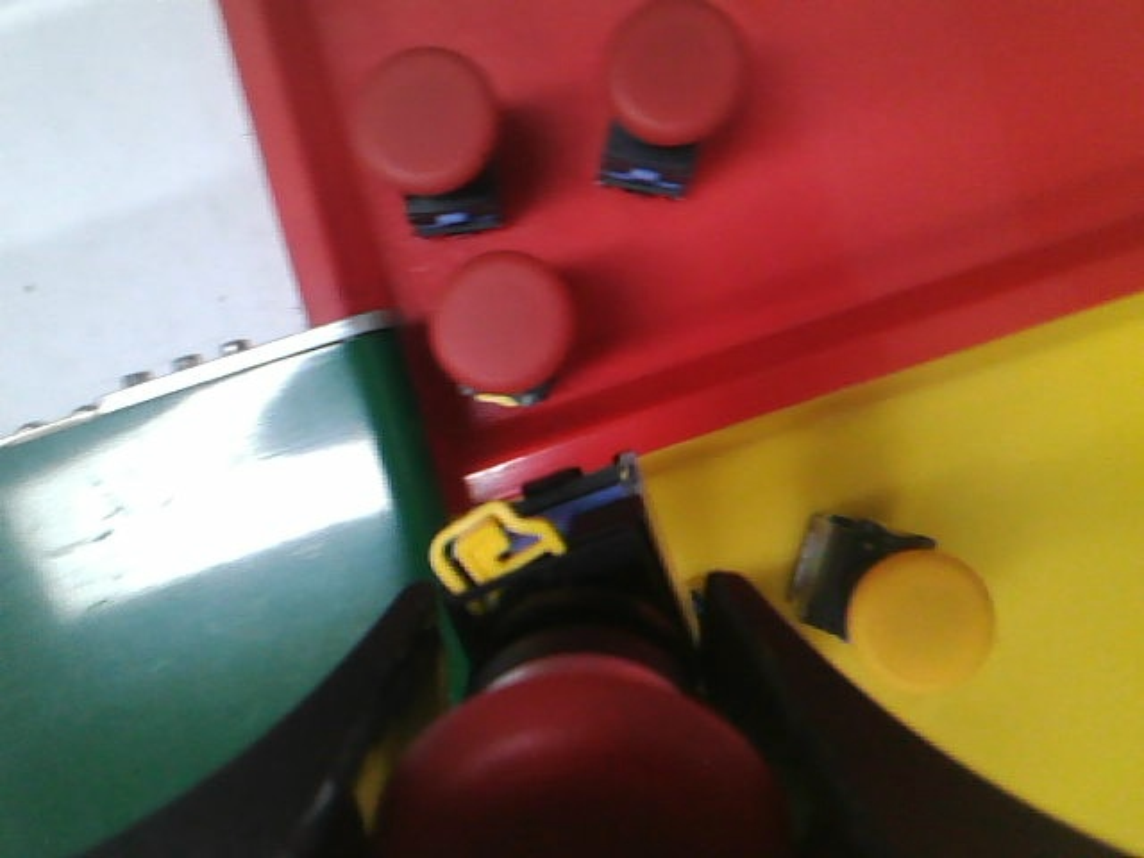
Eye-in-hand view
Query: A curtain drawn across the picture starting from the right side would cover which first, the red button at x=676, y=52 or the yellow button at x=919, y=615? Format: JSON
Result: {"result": "the yellow button"}
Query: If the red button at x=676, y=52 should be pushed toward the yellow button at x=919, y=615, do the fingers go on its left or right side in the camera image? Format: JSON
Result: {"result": "left"}
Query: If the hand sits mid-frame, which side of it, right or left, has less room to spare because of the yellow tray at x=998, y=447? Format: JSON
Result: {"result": "right"}
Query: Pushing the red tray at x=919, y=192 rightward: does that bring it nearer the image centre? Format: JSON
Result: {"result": "no"}
